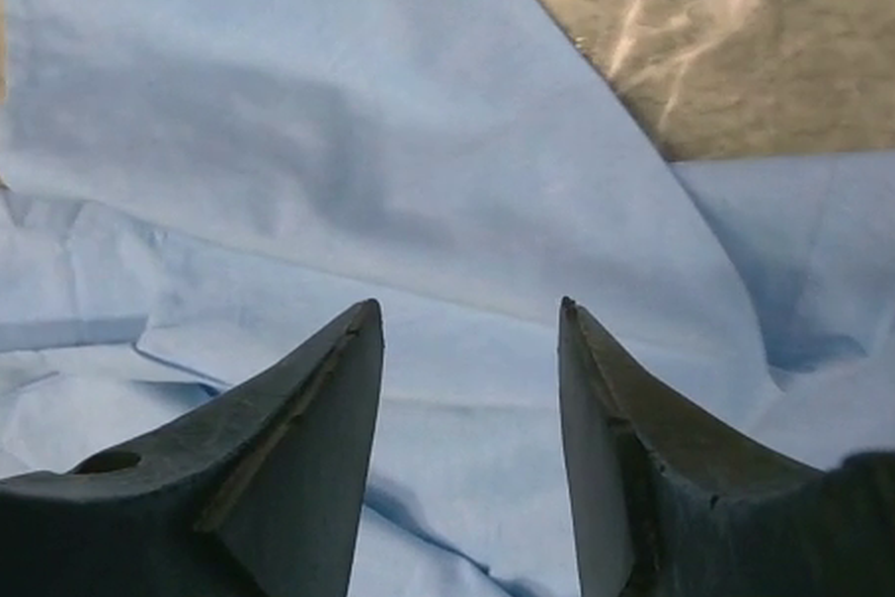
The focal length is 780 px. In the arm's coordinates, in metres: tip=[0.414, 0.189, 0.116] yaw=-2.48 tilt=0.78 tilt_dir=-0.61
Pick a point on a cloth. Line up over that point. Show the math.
Cloth: at (295, 101)
Going straight down, the gripper lands at: (572, 244)
Offset right in the picture ≈ -0.095 m
Offset up in the picture ≈ 0.045 m
Picture right, in the arm's axes = (cos(yaw), sin(yaw)) = (cos(-2.48), sin(-2.48)) = (-0.789, -0.614)
Picture up, in the arm's axes = (-sin(yaw), cos(yaw)) = (0.614, -0.789)
Move = offset right · picture right + offset up · picture up = -0.095 · (-0.789, -0.614) + 0.045 · (0.614, -0.789) = (0.103, 0.023) m
New position = tip + move = (0.414, 0.189) + (0.103, 0.023) = (0.517, 0.212) m
Distance to move = √(0.103² + 0.023²) = 0.106 m
Lined up already (within 0.02 m)? 0.106 ≥ 0.02, so no
